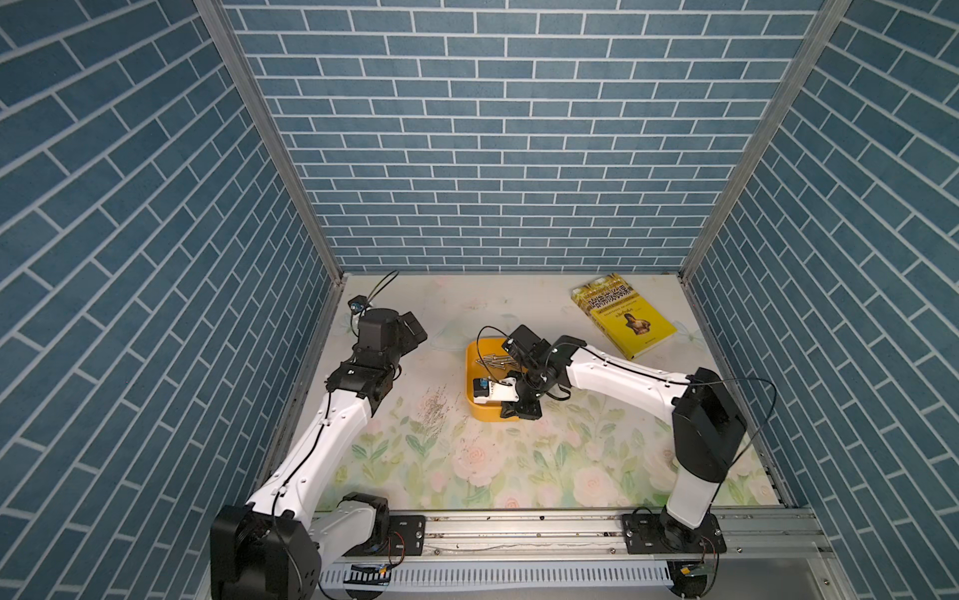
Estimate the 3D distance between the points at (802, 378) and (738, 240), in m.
0.397
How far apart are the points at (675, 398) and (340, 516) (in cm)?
53.0
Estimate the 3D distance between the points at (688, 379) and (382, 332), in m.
0.468
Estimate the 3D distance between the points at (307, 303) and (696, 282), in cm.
124.4
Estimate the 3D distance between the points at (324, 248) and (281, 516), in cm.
91.8
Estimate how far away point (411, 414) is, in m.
0.921
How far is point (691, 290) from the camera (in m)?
1.260
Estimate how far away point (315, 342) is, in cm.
111.8
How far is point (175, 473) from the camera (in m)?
0.637
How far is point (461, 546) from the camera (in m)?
0.742
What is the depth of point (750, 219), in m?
0.971
